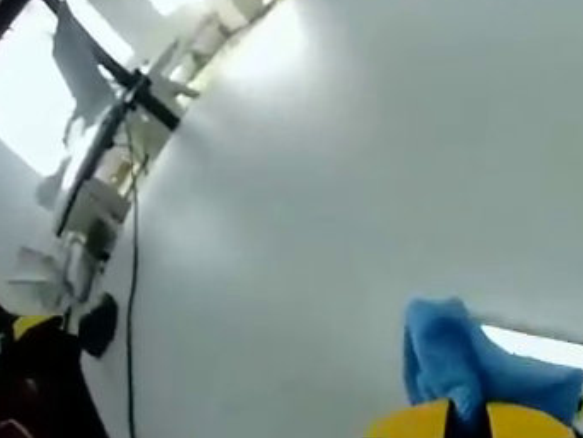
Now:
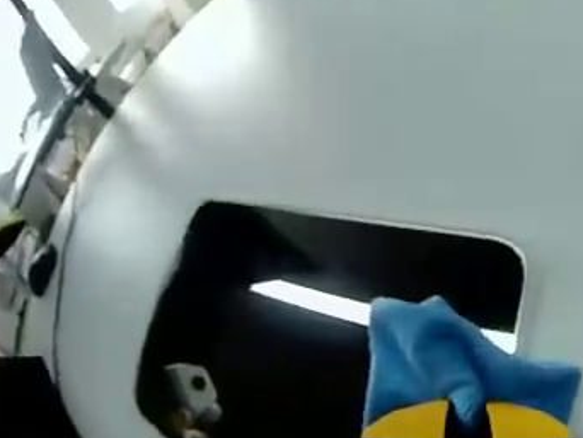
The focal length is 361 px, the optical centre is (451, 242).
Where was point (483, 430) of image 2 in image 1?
on the gripper
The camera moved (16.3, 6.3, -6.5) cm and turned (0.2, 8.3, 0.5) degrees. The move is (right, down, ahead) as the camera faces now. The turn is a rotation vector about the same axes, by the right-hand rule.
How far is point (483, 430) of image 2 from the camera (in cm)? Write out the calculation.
Match in image 1: it moves with the camera, so can't triangulate
Estimated depth: about 9.6 cm
